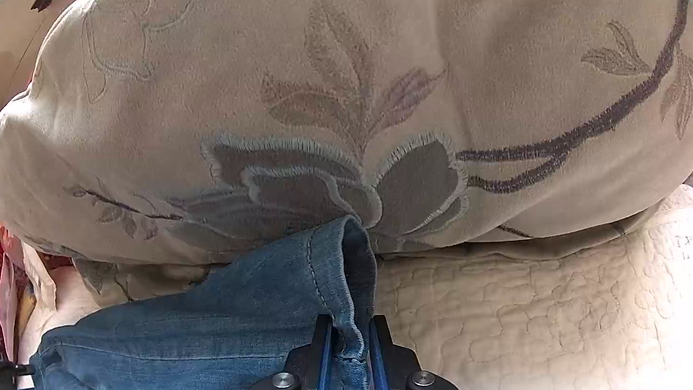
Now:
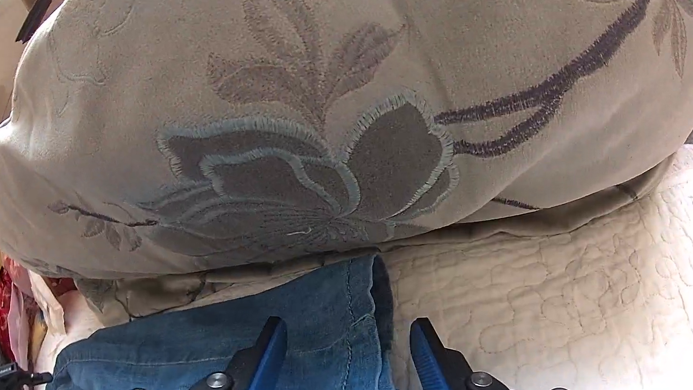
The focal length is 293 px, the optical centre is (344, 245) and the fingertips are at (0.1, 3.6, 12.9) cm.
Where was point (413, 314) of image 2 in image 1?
[410, 321]
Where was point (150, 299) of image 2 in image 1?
[151, 285]
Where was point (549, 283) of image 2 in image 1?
[536, 304]
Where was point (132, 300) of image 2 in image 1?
[132, 284]
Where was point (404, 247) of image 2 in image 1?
[406, 258]
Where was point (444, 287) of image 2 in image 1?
[440, 299]
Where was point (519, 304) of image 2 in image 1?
[507, 321]
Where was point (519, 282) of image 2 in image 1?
[508, 301]
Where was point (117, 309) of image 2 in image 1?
[115, 291]
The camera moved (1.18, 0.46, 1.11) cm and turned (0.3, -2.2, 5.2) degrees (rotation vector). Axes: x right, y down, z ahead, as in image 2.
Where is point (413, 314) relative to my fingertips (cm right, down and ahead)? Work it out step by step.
Same point in image 1: (410, 321)
Lens distortion: small
With the camera's turn undone = (410, 321) rotated by (-0.3, 2.2, -5.2) degrees = (429, 317)
Shift in x = 429 - 413 = 16 px
Pixels from centre = 429 - 344 = 85 px
Depth = (focal length * move right - pixels from centre * move ahead) / shift = (293 * 1.18 - 85 * 1.11) / 16 = (345.74 - 94.35) / 16 = 251.39 / 16 = 15.7 cm
Right of the camera ≈ 3.9 cm
Down from the camera ≈ 3.8 cm
From the fingertips = (right, down, depth) - fingertips = (3.9, 3.8, 15.7) - (0.1, 3.6, 12.9) = (3.8, 0.2, 2.8) cm
Between the fingers? no
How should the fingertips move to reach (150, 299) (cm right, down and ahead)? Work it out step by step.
Same point in image 1: (151, 285)
Lens distortion: too large to triangulate
Depth ≈ 22.0 cm
Right of the camera ≈ -17.6 cm
Down from the camera ≈ 4.9 cm
From the fingertips = (right, down, depth) - fingertips = (-17.6, 4.9, 22.0) - (0.1, 3.6, 12.9) = (-17.7, 1.3, 9.1) cm
Between the fingers? no
